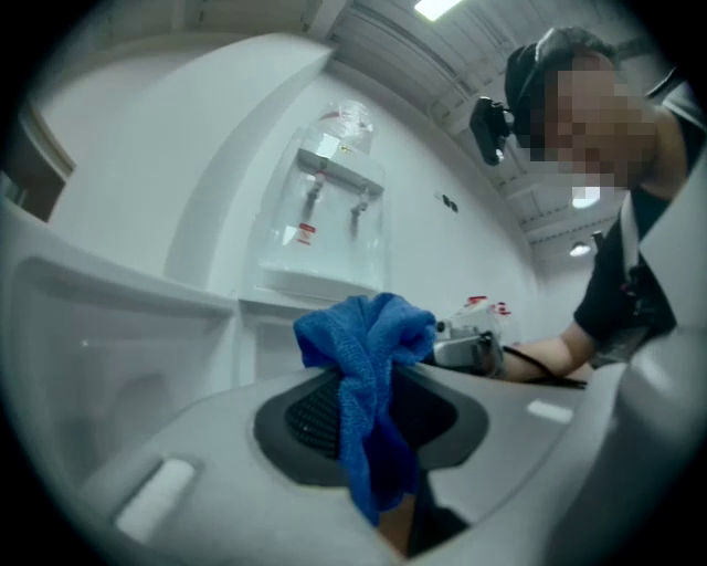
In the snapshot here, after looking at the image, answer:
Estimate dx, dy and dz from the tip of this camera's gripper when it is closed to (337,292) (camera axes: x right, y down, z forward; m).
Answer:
(-0.046, -0.034, 0.174)

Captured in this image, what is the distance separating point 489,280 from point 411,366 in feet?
5.80

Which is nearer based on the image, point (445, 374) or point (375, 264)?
point (445, 374)

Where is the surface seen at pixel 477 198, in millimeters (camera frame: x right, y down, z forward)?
(1427, -1000, 1648)

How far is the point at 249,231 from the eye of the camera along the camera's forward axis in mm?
486

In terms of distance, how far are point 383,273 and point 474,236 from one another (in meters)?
1.48

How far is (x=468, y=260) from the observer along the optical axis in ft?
3.98

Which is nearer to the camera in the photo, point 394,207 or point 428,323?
point 428,323

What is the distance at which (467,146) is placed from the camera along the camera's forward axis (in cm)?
174.3

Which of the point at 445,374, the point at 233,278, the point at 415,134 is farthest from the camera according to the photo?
the point at 415,134

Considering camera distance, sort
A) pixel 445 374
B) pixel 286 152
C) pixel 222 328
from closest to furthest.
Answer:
pixel 445 374
pixel 222 328
pixel 286 152

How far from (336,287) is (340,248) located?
117 mm

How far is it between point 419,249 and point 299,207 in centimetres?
76.2

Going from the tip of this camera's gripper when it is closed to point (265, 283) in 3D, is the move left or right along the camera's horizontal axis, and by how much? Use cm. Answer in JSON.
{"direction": "left", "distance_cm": 15.4}

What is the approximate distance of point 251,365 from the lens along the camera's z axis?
0.24 m

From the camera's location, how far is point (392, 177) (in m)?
0.94

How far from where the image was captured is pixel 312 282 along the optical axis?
10.22 inches

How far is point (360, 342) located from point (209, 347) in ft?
0.78

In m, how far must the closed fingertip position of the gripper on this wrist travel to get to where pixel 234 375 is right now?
0.25

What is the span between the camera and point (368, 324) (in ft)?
0.35

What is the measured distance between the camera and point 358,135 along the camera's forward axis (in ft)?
1.61

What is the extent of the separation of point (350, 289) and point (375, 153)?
1.04 meters

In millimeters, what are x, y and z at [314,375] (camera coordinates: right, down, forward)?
(-26, 55, 88)

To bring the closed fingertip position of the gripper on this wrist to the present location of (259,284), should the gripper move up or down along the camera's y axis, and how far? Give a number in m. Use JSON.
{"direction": "up", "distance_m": 0.048}

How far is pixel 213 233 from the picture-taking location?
1.333 feet

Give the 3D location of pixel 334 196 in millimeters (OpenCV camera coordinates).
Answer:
(-62, -205, 374)
